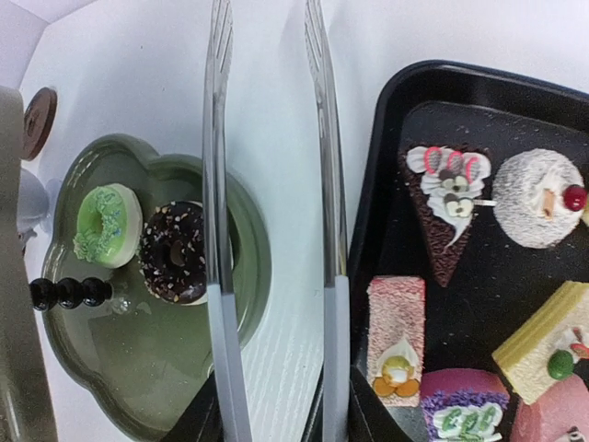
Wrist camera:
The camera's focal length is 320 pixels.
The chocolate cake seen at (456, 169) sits 0.12 m from the gripper's fingertips.
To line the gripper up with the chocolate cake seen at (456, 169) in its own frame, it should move 0.08 m to the right and 0.05 m up.
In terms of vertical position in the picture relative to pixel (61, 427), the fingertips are further up.
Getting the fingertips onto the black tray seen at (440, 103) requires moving 0.10 m to the right, 0.08 m up and 0.12 m forward.
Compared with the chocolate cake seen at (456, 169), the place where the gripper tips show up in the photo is lower.
